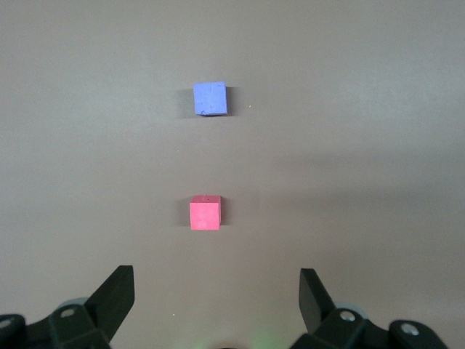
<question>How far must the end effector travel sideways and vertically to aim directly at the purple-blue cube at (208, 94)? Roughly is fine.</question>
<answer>Left by 4cm / up by 19cm</answer>
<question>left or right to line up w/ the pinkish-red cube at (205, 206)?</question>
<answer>Left</answer>
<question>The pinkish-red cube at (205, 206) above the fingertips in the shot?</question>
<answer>Yes</answer>
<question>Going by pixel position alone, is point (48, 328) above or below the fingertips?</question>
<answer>Below</answer>
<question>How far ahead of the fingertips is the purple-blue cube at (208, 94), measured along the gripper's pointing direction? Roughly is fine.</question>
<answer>Approximately 40cm</answer>
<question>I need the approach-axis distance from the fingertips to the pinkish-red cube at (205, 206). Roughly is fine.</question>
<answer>Approximately 42cm</answer>
